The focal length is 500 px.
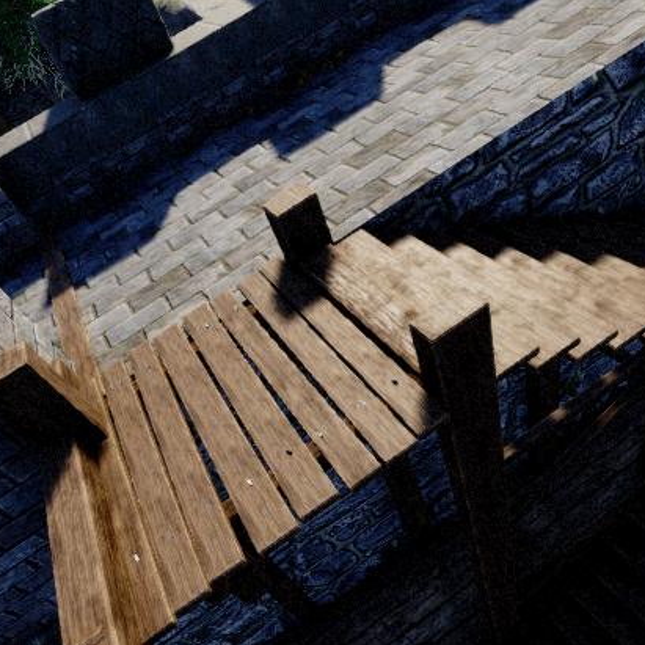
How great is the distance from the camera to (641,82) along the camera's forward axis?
514cm

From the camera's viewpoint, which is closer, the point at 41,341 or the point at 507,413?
the point at 41,341

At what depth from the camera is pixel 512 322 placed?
3413 millimetres

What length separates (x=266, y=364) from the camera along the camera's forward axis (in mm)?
3271

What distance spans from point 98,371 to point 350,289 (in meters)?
2.18

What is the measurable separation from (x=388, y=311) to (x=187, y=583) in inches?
75.8

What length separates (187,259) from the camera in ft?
15.6

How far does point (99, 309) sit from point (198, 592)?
3.06m

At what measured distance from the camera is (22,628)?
4.01 metres

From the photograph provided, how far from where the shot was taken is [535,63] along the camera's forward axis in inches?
205

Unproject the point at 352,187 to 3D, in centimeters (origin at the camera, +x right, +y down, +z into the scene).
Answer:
(25, -125, 471)

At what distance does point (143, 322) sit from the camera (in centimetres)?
425

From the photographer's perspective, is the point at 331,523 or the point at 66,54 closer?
the point at 66,54

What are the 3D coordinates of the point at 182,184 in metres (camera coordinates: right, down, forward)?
(-1.70, -1.66, 5.89)

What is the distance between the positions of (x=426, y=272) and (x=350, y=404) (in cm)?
128

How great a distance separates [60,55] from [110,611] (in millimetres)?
5932

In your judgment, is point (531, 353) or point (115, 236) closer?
point (531, 353)

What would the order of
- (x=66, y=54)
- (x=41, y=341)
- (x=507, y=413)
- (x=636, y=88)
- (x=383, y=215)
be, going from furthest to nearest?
(x=507, y=413) > (x=66, y=54) > (x=636, y=88) > (x=383, y=215) > (x=41, y=341)

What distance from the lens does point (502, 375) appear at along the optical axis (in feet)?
9.76

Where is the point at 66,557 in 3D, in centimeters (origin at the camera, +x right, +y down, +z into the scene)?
(-131, 120, 242)

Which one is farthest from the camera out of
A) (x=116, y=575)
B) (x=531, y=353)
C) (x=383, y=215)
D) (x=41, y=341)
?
(x=383, y=215)

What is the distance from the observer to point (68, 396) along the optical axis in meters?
2.97

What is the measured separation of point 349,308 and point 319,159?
249 centimetres
